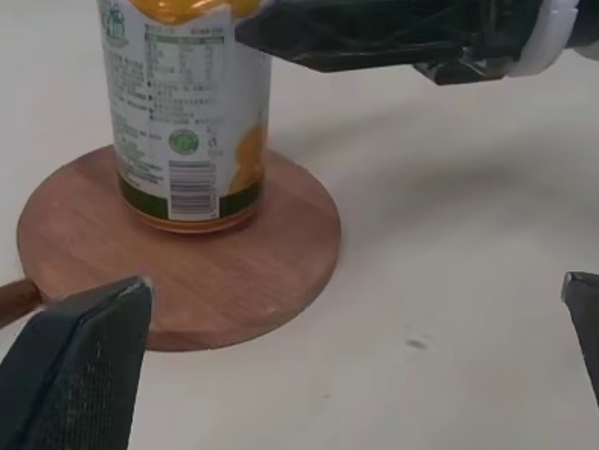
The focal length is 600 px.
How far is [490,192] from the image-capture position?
0.329m

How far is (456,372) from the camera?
0.232 meters

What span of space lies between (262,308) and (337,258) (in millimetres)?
53

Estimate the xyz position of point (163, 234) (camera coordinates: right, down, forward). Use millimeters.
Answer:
(-59, 4, 261)

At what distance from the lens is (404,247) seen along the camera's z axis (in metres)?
0.285

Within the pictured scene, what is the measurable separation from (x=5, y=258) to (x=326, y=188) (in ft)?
0.506

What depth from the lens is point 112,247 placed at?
9.82 inches

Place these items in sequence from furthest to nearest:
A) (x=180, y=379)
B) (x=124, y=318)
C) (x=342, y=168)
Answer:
(x=342, y=168) > (x=180, y=379) > (x=124, y=318)

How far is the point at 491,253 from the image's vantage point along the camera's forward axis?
292mm

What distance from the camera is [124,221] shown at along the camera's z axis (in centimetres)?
26.4

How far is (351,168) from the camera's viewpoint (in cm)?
32.9

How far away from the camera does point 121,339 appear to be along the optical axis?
3.41 inches

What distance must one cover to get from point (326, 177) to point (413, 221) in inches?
2.07

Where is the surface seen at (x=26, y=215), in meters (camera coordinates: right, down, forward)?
(-0.117, -0.004, 0.258)

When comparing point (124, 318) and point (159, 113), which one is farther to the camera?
point (159, 113)

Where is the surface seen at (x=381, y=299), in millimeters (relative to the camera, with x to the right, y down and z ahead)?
(35, 32, 257)

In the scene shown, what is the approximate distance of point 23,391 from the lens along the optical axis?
0.209 ft

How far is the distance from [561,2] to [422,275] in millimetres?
124

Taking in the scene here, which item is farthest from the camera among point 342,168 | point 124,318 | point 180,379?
point 342,168

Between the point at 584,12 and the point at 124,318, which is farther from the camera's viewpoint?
the point at 584,12

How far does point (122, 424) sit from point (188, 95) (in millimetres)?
150
